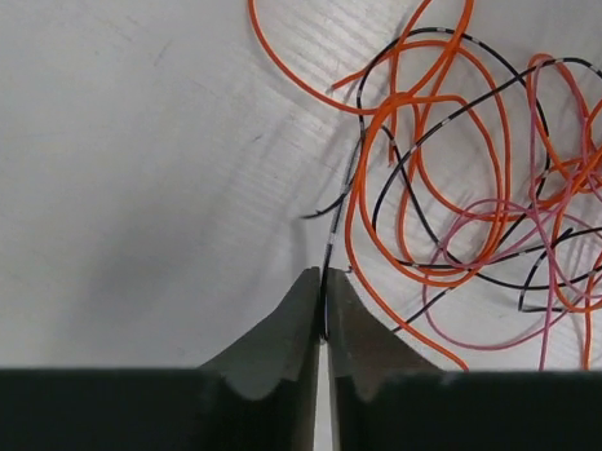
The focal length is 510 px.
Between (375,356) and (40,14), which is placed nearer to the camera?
(375,356)

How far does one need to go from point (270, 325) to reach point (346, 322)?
1.5 centimetres

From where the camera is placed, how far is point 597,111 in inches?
7.31

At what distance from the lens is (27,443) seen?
3.0 centimetres

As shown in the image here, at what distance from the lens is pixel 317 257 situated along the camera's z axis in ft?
0.622

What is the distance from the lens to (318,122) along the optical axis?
0.595 feet

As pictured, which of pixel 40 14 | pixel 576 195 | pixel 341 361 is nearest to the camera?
pixel 341 361

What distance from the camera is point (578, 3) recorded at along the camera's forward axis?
7.02 inches

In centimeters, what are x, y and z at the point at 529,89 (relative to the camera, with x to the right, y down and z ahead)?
(8.2, -4.9, 18.2)

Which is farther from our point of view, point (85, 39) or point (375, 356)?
point (85, 39)

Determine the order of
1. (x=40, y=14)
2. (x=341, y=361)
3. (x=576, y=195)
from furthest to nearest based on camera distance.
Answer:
(x=576, y=195) → (x=40, y=14) → (x=341, y=361)

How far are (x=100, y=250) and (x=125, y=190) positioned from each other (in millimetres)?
24

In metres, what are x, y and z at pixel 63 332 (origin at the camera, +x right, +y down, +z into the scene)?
(-0.089, 0.040, 0.190)

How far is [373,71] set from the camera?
179 millimetres

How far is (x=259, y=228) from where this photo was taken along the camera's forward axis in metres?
0.187

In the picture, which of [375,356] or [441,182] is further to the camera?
[441,182]

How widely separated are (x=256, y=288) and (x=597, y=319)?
14.0cm

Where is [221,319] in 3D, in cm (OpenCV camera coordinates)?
(-3.1, 3.6, 19.2)

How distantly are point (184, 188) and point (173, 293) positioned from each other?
1.56 inches

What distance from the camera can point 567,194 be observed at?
7.40 inches

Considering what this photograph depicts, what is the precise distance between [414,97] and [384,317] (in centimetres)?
8.3

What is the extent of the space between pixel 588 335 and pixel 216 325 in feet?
0.495

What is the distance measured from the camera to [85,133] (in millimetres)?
178
